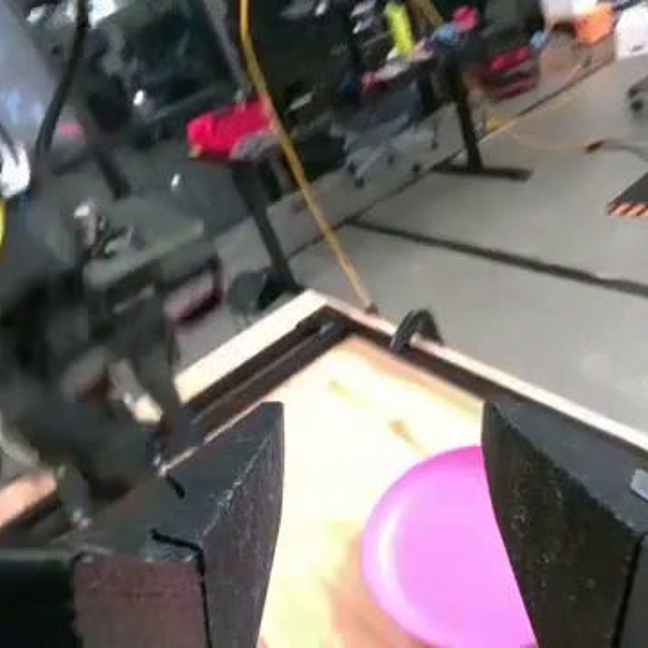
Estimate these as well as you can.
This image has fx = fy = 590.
how far sideways is the magenta plate near column 436, row 566 from the tool tip
(A) 7.8 centimeters to the right (B) 7.8 centimeters to the left
A
What is the distance between the camera and the magenta plate near column 436, row 566?
(A) 34.6 centimeters (B) 49.3 centimeters
B
Check the wrist cam and decide if the hand goes up or down to aim at the magenta plate near column 436, row 566.
(A) down (B) up
A
